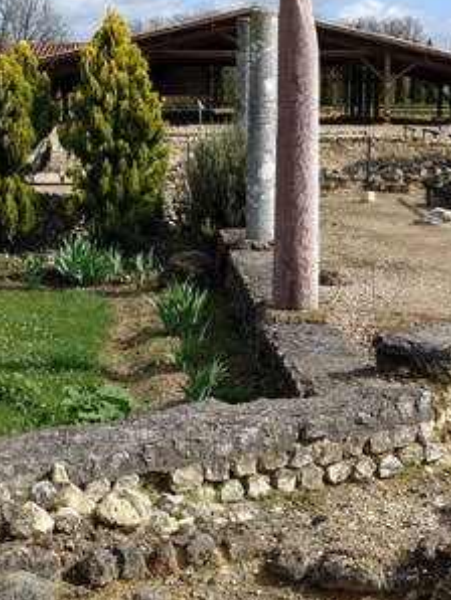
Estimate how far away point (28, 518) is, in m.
4.535
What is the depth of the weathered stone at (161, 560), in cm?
441.8
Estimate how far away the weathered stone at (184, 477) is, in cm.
516.8
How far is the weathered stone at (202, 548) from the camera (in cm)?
448.4
